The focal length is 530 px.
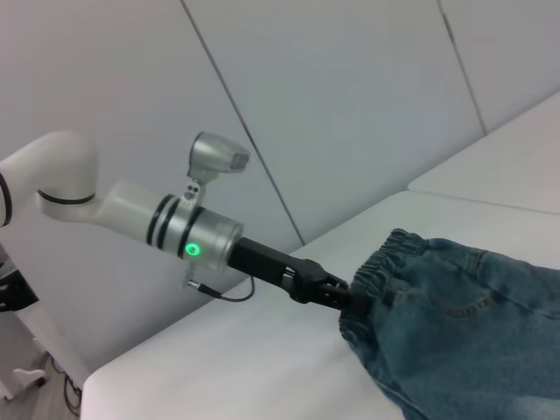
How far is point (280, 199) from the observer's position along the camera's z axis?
2.784 ft

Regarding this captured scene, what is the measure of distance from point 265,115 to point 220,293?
0.945 feet

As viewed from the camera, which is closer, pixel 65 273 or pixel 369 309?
pixel 369 309

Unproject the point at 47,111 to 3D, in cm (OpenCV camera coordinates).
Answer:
(-31.7, -13.3, 71.3)

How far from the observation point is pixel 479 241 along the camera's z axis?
0.617 metres

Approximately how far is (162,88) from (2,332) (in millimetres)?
2660

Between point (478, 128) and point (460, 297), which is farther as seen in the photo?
point (478, 128)

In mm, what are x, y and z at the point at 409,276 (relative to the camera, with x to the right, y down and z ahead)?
(129, 67, 552)

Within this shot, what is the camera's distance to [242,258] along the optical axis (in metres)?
0.523

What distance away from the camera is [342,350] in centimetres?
54.5

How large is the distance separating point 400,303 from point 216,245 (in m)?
0.189

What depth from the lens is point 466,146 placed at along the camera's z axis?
94.1 centimetres

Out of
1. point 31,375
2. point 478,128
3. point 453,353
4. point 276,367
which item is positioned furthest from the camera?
point 31,375

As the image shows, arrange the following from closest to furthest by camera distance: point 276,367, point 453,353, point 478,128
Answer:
point 453,353, point 276,367, point 478,128

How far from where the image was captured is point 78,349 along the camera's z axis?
811 mm

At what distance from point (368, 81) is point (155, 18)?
13.27 inches

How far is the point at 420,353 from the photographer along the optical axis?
46.4 centimetres

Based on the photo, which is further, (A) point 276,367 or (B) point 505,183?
(B) point 505,183

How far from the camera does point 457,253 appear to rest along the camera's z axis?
54.4 cm

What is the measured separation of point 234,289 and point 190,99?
0.301 m

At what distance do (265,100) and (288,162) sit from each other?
0.103 meters

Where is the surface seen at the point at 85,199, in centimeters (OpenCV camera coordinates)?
(-19.3, -1.1, 51.4)

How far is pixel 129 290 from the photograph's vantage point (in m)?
0.808
